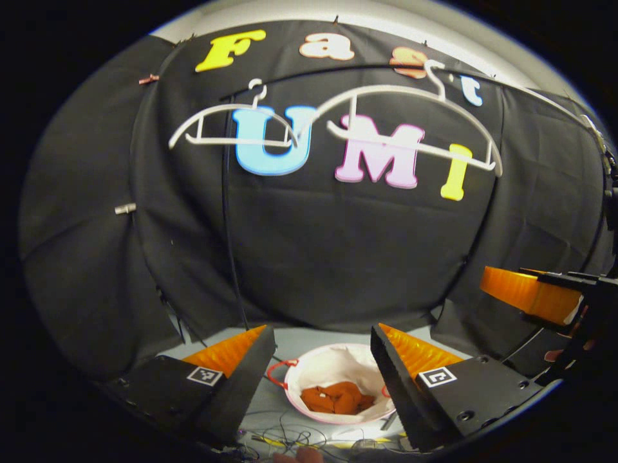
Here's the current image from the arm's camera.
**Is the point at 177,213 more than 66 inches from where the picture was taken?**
no

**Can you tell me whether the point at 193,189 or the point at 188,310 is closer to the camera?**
the point at 193,189

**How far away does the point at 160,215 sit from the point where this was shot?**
30.0 inches

